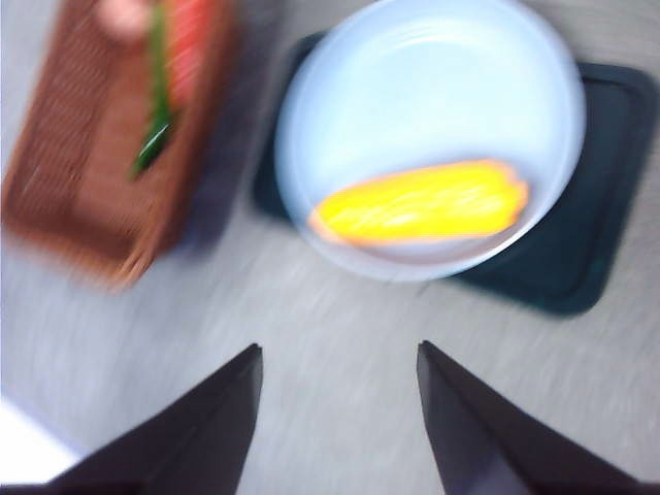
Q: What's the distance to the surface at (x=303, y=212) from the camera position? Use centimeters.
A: 34.3 centimeters or so.
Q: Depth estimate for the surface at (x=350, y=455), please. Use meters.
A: Around 0.328 meters.
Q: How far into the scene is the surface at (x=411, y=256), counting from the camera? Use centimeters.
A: The depth is 31.8 centimeters.
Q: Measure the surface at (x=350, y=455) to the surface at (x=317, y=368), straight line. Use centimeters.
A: Roughly 6.3 centimeters.
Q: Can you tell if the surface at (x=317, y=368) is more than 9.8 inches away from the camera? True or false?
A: true
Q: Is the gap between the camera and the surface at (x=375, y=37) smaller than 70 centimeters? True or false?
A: true
